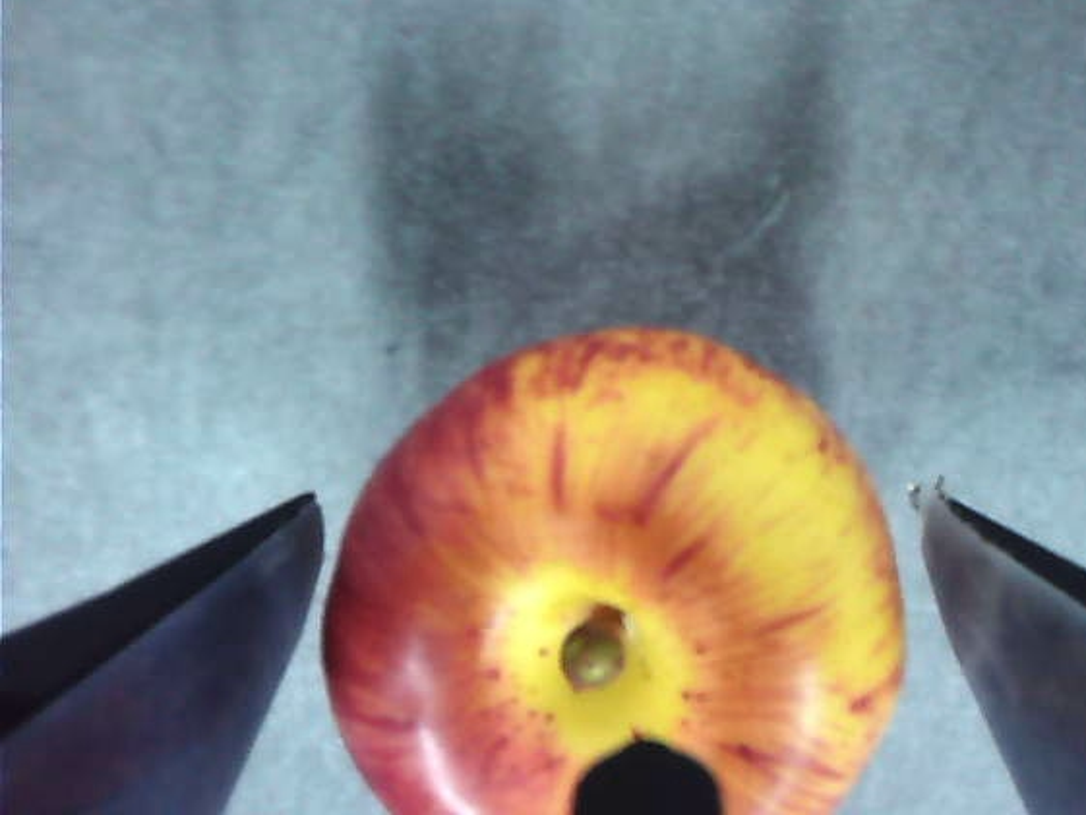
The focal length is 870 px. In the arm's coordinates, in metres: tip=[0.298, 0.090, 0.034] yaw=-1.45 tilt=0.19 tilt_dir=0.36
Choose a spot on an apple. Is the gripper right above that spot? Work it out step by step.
Apple: at (616, 564)
Spot straight below the gripper: (634, 516)
Offset right in the picture ≈ -0.001 m
Offset up in the picture ≈ 0.009 m, ignoring height (the point only appears below the landing spot because of the viewpoint)
Picture right, in the arm's axes = (cos(yaw), sin(yaw)) = (cos(-1.45), sin(-1.45)) = (0.121, -0.993)
Picture up, in the arm's axes = (-sin(yaw), cos(yaw)) = (0.993, 0.121)
Move = offset right × picture right + offset up × picture up = -0.001 × (0.121, -0.993) + 0.009 × (0.993, 0.121) = (0.009, 0.002) m
Goal = tip + move = (0.298, 0.090) + (0.009, 0.002) = (0.307, 0.092) m
Distance to move = √(0.009² + 0.002²) = 0.009 m
Lined up (within 0.02 m)? 0.009 < 0.02, so yes
